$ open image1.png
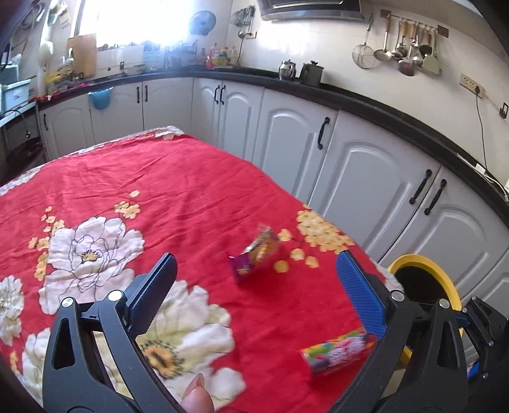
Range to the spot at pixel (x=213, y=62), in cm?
~141.8cm

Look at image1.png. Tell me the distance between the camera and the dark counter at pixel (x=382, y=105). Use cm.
~84.3cm

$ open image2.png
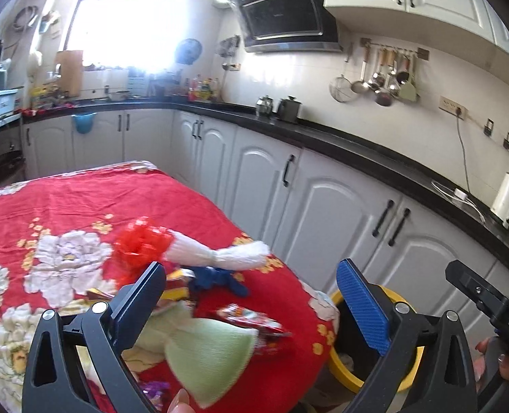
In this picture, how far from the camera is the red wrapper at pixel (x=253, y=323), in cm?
~20.4cm

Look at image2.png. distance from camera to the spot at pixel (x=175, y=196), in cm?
~46.5cm

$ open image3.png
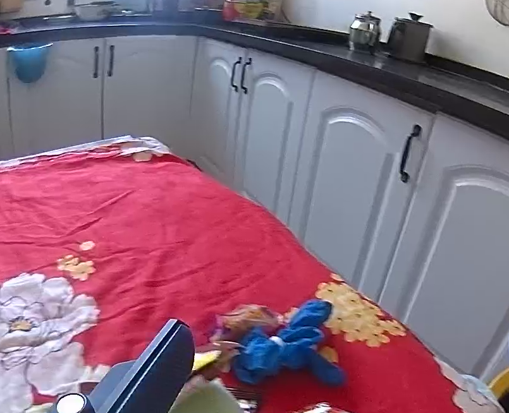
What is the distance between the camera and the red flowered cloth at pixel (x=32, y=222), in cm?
~44.1cm

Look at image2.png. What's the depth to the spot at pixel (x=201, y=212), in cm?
~42.9cm

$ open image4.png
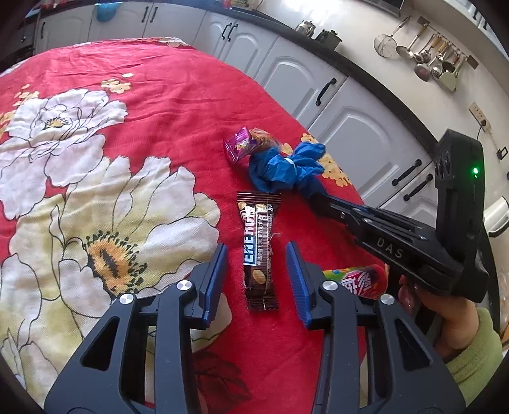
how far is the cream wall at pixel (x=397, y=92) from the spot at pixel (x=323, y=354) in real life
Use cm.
~127.5cm

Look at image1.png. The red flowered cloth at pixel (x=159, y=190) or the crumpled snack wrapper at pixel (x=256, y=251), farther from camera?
The red flowered cloth

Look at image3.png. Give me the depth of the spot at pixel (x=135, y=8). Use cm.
~185.5cm

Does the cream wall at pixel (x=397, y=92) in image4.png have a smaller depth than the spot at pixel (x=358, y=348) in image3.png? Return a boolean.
False

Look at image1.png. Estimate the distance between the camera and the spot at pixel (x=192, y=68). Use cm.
~139.8cm

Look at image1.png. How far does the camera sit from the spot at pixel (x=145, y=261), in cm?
~19.0cm

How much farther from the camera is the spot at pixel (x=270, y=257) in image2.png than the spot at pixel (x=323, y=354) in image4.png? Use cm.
29.9cm

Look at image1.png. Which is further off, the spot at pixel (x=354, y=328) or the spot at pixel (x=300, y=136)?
The spot at pixel (x=300, y=136)

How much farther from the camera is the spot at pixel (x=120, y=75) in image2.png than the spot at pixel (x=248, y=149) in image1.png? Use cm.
33.0cm

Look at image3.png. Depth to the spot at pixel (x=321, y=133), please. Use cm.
~101.5cm

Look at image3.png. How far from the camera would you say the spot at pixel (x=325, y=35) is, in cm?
~130.0cm

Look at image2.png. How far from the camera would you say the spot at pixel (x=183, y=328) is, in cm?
~16.7cm

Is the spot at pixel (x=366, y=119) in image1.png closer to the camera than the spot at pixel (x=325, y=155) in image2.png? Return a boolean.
True

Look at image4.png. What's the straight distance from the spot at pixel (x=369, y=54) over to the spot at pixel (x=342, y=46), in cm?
~19.6cm

